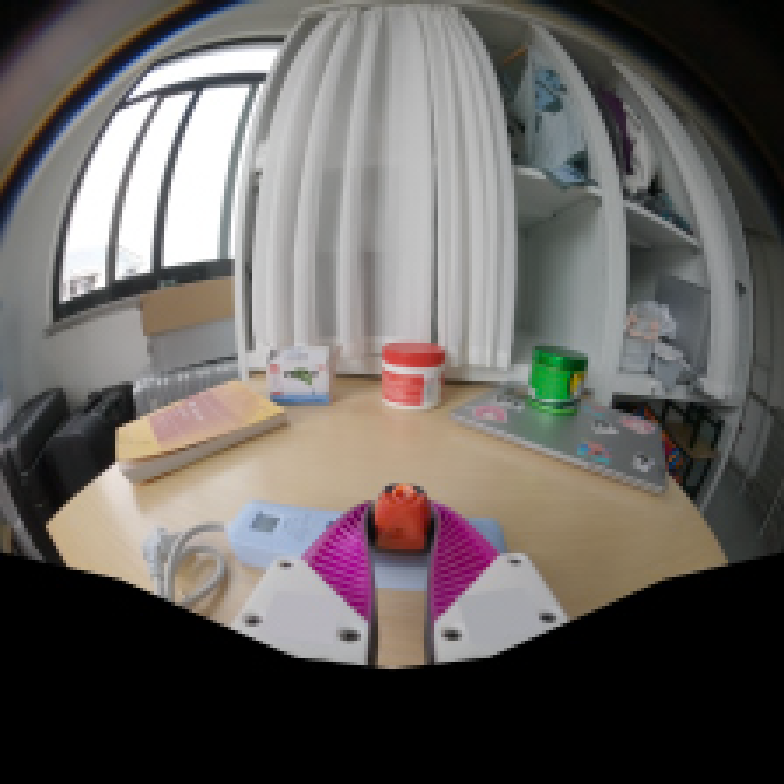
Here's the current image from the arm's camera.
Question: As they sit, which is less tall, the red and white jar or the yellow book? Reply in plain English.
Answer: Of the red and white jar and the yellow book, the yellow book is less tall.

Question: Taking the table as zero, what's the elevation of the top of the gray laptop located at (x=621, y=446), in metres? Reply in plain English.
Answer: The top of the gray laptop located at (x=621, y=446) is 0.019 m above the table.

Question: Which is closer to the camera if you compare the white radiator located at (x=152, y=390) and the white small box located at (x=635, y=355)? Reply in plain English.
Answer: Measured from the camera, the closer of the white radiator located at (x=152, y=390) and the white small box located at (x=635, y=355) is the white small box.

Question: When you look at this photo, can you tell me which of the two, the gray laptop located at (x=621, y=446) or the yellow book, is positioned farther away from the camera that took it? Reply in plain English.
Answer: Measured from the camera, the farther of the gray laptop located at (x=621, y=446) and the yellow book is the yellow book.

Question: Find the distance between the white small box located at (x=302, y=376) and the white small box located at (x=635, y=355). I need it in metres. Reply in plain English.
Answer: The vector from the white small box located at (x=302, y=376) to the white small box located at (x=635, y=355) has a length of 0.699 m.

